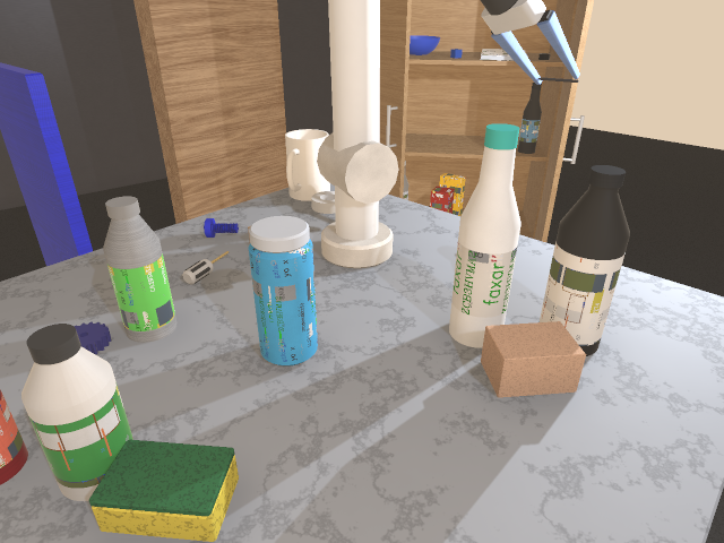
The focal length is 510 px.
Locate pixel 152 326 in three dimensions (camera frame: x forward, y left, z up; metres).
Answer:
(0.556, 0.229, -0.060)

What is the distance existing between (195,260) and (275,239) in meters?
0.323

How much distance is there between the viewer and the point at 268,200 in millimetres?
943

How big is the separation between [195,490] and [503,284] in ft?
1.116

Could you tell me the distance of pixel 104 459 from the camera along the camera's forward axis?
37.9 cm

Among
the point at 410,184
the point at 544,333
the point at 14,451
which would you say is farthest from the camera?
the point at 410,184

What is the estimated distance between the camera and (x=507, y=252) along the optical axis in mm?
503

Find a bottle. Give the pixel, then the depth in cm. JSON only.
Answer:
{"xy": [138, 273], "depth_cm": 52.4}

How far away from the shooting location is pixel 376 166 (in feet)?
2.153

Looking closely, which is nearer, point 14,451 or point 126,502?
point 126,502

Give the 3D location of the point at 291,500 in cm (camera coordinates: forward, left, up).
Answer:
(38.9, 5.4, -17.5)

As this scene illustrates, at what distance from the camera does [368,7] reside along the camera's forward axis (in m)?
0.575

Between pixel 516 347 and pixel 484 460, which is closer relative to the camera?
pixel 484 460

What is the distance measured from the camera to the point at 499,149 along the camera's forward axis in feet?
1.530

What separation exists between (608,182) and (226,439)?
0.412 metres

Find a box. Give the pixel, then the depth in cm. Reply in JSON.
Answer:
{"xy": [532, 359], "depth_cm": 46.7}

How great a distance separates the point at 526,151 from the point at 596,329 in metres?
1.385

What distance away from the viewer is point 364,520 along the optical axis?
0.374m

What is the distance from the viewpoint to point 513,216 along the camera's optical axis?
49.2 centimetres
